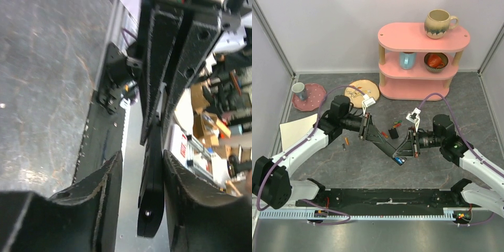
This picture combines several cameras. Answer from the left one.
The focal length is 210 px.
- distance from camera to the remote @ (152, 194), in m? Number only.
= 0.109
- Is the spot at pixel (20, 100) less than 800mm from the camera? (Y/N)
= Y.
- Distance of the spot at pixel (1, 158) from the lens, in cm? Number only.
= 30.1
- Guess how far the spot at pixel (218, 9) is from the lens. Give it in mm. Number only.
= 151
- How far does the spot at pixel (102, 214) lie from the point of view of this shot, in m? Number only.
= 0.084
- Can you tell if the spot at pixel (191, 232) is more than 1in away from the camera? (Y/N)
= Y.
